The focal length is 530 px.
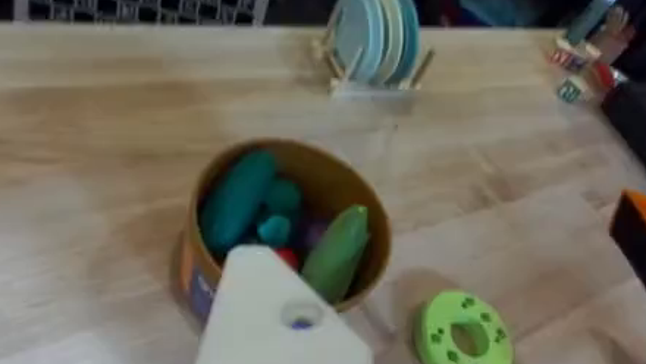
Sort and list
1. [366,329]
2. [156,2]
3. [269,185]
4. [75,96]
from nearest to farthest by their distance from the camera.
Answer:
[269,185], [366,329], [75,96], [156,2]

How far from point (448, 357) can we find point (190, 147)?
0.947 feet

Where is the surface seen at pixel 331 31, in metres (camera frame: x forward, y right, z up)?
(0.623, 0.010, 0.175)

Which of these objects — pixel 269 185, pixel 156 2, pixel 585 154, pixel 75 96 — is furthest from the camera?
pixel 156 2

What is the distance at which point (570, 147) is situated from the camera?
0.733 meters

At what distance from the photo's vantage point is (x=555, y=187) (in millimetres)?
657

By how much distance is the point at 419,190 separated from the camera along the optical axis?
0.562 meters

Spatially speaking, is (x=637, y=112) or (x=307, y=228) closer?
(x=307, y=228)

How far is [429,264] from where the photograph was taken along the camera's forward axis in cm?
50.1

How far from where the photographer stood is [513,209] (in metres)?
0.599

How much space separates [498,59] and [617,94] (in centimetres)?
19.6

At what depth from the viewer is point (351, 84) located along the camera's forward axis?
615mm

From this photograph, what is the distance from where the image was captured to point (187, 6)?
1.570 metres

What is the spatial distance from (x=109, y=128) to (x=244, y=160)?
163mm

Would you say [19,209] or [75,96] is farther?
[75,96]

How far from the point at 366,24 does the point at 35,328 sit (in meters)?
0.397

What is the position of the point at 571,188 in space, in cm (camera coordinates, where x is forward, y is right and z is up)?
(66.9, 32.3, -0.9)

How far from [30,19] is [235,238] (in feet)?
5.000

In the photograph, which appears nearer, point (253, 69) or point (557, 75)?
point (253, 69)

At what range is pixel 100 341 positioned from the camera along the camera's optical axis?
36.3 centimetres

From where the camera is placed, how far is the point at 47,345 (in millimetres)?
351

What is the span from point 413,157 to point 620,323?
283 mm

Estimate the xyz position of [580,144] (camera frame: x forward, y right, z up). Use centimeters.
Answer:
(74.6, 37.4, 5.4)
